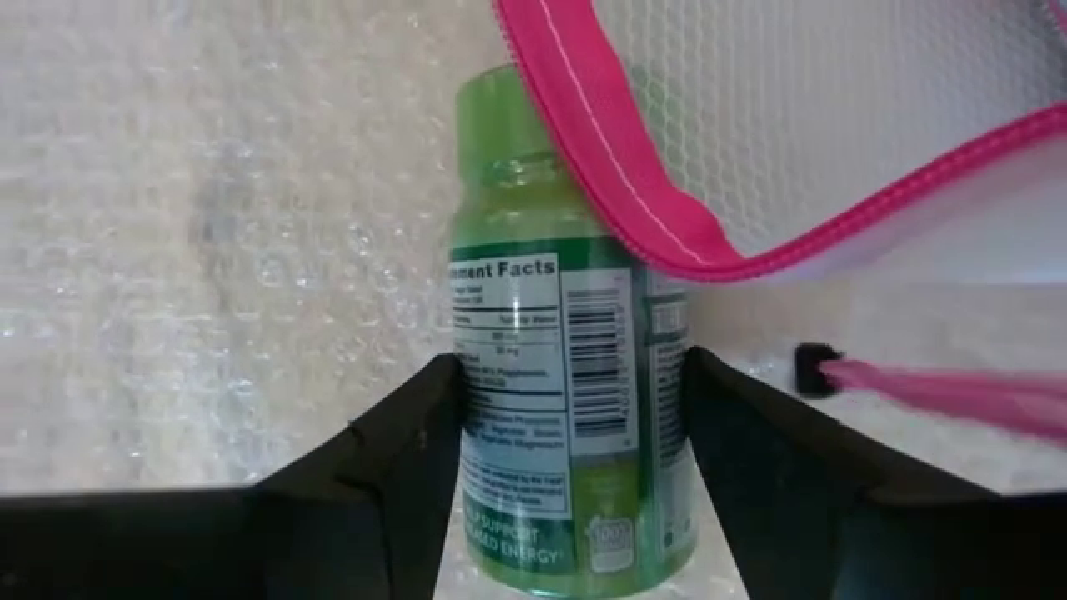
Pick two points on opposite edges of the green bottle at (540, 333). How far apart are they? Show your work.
Physical size ≈ 4.4 cm
Opposite edges: (454, 338), (685, 325)
Size in pixels = √((685 − 454)² + (338 − 325)²) = 231 px
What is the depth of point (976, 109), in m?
0.12
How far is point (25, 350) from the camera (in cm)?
14.7
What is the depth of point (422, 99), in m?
0.13
